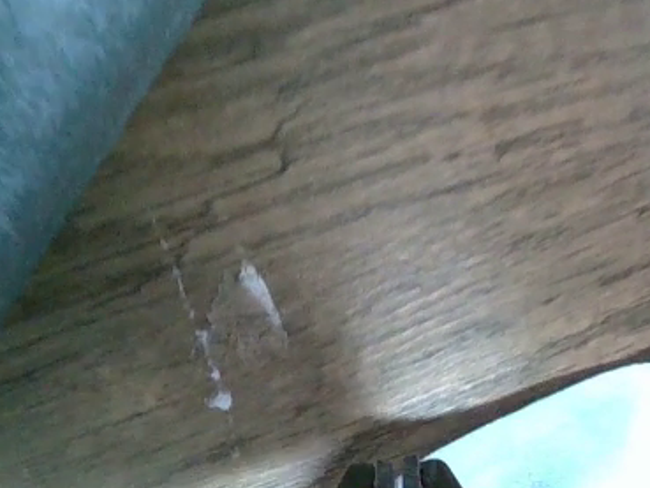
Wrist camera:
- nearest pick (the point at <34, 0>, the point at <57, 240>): point at <34, 0>
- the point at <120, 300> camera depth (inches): 4
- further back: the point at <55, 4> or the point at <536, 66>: point at <536, 66>
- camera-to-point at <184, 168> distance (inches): 4
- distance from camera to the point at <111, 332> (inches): 4
